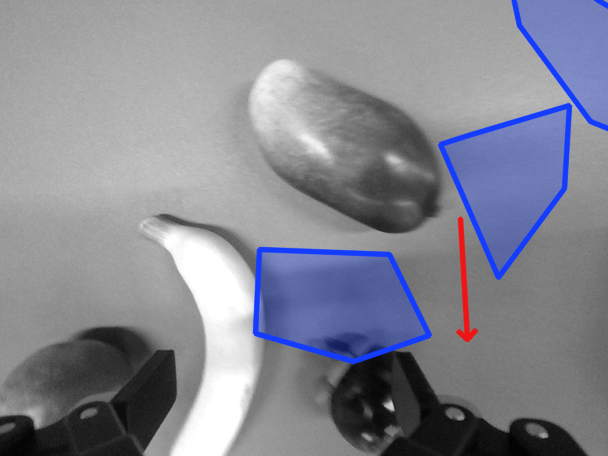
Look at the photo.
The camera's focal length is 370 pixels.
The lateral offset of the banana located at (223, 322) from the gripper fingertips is 1.6 inches to the left.
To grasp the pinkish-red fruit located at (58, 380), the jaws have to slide left.
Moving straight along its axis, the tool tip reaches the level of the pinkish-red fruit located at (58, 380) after 1.8 inches.
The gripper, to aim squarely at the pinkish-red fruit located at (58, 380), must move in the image down.
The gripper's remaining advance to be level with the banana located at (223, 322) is 2.3 inches.
